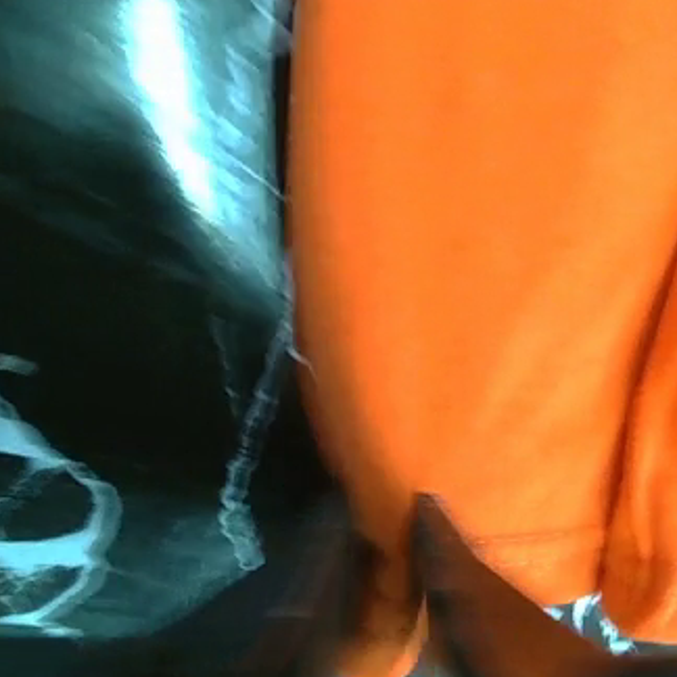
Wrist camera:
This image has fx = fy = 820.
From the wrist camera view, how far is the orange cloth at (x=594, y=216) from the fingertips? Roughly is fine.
7 cm
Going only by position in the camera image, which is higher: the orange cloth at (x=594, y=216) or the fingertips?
the orange cloth at (x=594, y=216)
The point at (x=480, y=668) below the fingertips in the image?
yes
